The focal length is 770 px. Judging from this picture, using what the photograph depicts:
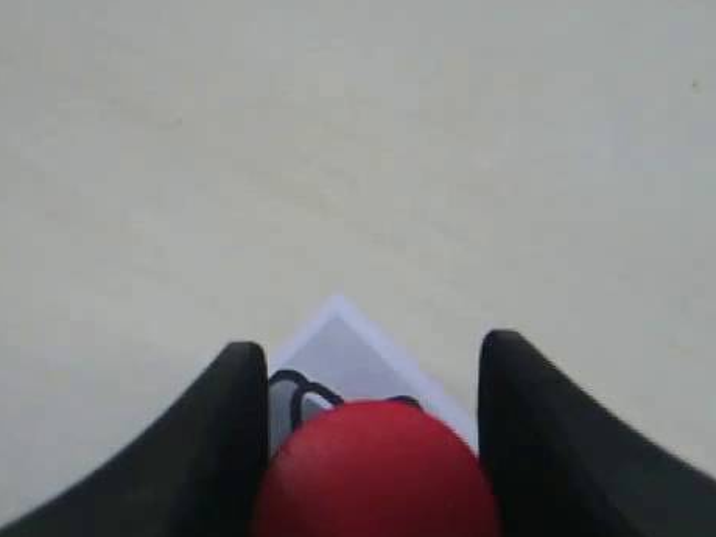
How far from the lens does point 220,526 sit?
87 millimetres

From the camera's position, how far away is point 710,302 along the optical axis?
17.5 centimetres

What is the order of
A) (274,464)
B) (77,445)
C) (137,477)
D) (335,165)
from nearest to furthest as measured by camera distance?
(137,477) < (274,464) < (77,445) < (335,165)

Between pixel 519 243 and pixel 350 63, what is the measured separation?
65 millimetres

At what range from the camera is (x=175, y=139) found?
191 millimetres

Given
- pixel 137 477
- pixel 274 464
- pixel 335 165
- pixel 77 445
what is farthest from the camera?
pixel 335 165

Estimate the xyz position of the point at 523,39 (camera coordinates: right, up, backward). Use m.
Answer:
(0.044, 0.060, -0.200)

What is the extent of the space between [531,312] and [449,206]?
0.03 meters

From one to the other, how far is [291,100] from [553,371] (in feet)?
0.38

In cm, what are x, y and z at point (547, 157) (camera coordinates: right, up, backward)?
(4.6, 2.7, -18.8)

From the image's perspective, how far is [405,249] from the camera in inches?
7.08

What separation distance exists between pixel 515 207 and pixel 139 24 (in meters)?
0.11

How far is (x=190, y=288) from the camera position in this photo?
0.18 metres

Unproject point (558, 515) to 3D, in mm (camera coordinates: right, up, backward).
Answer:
(21, -26, -83)

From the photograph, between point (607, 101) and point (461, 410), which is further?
point (607, 101)

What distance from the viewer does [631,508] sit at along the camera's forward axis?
0.229 feet

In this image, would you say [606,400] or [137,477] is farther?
[606,400]

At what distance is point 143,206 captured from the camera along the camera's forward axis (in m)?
0.18

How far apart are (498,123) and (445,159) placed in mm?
17

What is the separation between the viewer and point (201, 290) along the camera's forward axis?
177 mm

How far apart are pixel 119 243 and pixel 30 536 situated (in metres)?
0.12

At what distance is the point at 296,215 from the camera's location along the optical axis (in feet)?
0.60

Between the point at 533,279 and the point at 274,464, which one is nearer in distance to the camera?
the point at 274,464
